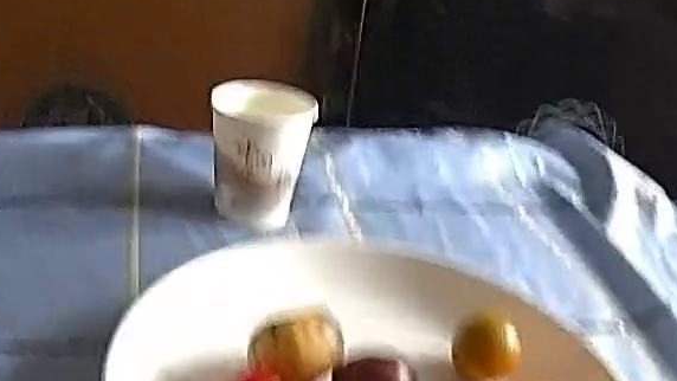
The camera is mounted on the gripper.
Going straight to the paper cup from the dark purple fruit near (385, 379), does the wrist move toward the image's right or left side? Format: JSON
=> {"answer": "left"}
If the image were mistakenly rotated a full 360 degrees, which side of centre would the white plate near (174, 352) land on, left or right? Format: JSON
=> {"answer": "left"}
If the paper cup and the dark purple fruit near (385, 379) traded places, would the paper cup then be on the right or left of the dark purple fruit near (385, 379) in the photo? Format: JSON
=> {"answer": "right"}
